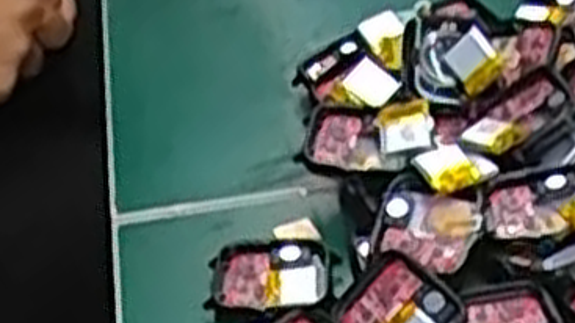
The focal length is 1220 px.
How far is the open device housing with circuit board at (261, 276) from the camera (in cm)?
45.2
